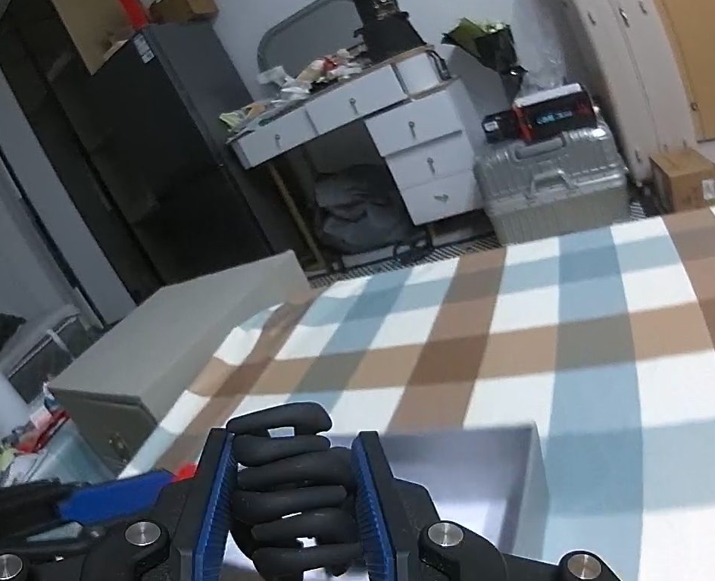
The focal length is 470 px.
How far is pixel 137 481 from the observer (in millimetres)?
184

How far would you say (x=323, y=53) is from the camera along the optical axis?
194.2cm

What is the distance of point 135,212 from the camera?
239.1cm

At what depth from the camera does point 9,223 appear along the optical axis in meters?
2.73

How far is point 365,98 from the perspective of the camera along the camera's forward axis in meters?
1.61

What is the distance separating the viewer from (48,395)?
3.446 feet

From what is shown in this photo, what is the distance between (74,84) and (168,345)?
2.27 m

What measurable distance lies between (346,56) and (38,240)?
8.356ft

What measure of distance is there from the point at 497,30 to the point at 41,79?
245.9 cm

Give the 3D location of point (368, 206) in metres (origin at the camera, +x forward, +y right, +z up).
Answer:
(2.028, 0.052, 0.367)

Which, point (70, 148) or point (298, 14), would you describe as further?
point (70, 148)

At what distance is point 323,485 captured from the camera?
105mm

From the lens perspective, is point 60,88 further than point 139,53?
Yes

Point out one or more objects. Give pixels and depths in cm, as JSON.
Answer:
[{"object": "white desk", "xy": [382, 130], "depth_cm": 167.2}]

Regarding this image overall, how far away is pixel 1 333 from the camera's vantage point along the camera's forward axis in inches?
73.64

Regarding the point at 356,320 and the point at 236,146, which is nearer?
the point at 356,320

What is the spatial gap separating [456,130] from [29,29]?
95.93 inches

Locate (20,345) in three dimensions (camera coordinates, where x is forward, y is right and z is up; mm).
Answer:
(1476, -1309, -200)
